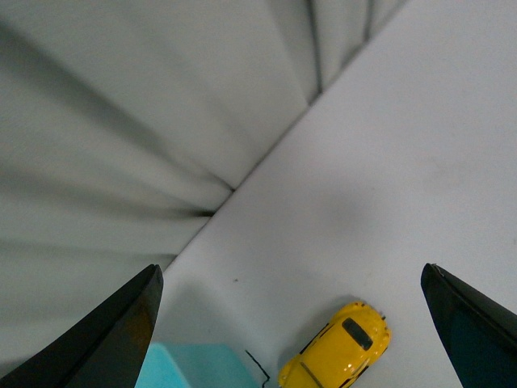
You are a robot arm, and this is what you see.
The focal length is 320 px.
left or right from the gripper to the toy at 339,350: right
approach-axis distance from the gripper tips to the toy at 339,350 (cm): 7.6
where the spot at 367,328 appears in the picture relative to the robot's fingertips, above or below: below
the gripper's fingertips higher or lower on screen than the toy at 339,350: higher
